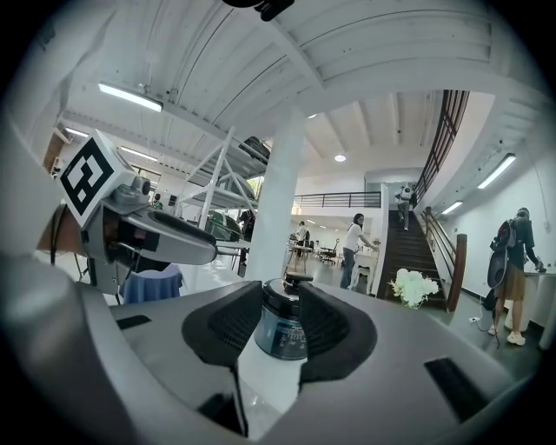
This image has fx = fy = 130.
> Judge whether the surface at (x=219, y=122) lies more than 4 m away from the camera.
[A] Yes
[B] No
B
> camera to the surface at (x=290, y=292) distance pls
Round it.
0.4 m.
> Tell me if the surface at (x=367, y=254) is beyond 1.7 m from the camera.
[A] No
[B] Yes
B
